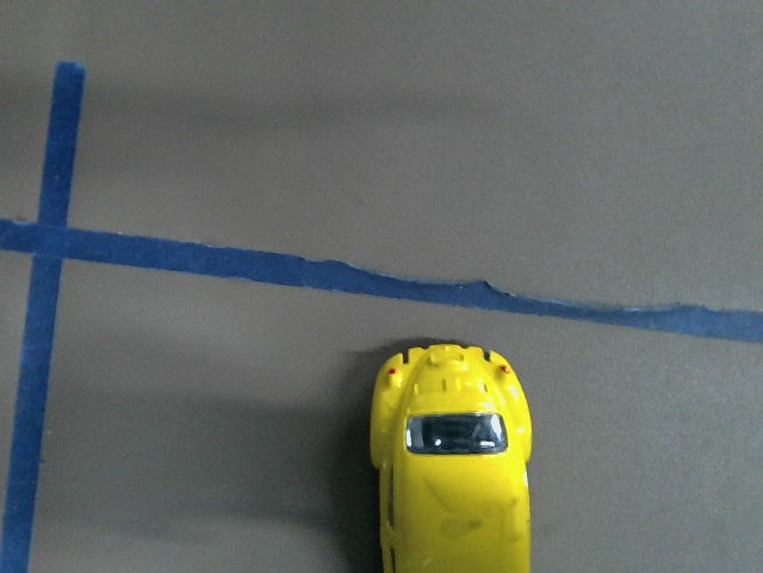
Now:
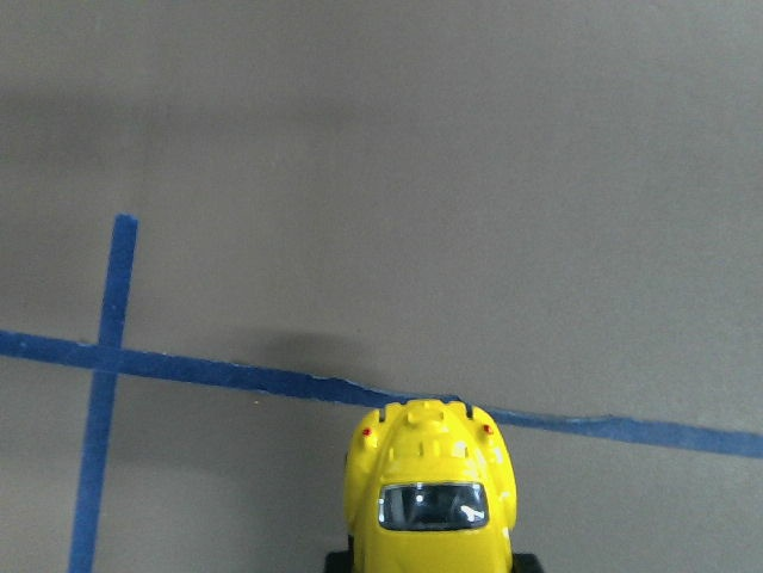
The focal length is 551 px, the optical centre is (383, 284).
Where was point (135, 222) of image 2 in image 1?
[81, 71]
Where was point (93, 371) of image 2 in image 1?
[33, 256]
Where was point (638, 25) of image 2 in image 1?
out of view
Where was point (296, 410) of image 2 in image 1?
[285, 300]
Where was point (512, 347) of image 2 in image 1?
[554, 220]
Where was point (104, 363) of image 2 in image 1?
[46, 245]
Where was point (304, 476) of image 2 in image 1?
[296, 383]
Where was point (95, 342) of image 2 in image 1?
[35, 219]
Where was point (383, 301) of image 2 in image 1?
[391, 164]
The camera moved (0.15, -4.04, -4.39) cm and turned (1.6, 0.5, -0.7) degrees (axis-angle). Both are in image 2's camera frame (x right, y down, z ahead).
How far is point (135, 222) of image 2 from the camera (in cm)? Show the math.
In image 1: (81, 71)
Lens distortion: small
Without the rotation = (81, 71) rotated by (-1.6, -0.5, 0.7) degrees = (80, 84)
Parallax in y = 84 − 222 = -138 px
Pixels from centre = 84 − 284 = -200 px
Depth = (focal length × move down − pixels from centre × move ahead) / parallax = (551 × (-4.04) − (-200) × (-4.39)) / (-138) = (-2226.04 − 878) / (-138) = -3104.04 / (-138) = 22.5 cm
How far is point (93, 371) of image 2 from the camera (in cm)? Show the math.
In image 1: (33, 256)
Lens distortion: small
Without the rotation = (33, 256) rotated by (-1.6, -0.5, 0.7) degrees = (27, 267)
Parallax in y = 267 − 371 = -104 px
Pixels from centre = 267 − 284 = -17 px
Depth = (focal length × move down − pixels from centre × move ahead) / parallax = (551 × (-4.04) − (-17) × (-4.39)) / (-104) = (-2226.04 − 74.63) / (-104) = -2300.67 / (-104) = 22.1 cm
